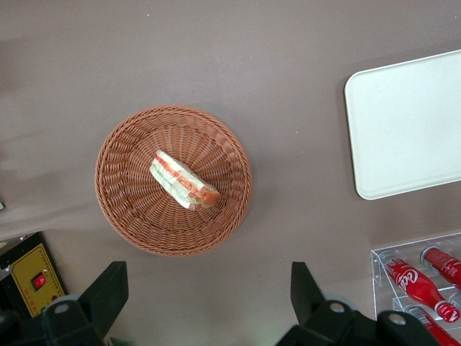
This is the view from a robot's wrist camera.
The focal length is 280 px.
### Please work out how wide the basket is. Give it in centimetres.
29.1 cm

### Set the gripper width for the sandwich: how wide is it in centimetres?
5.3 cm

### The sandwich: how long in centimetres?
14.1 cm

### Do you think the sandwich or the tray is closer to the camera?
the sandwich

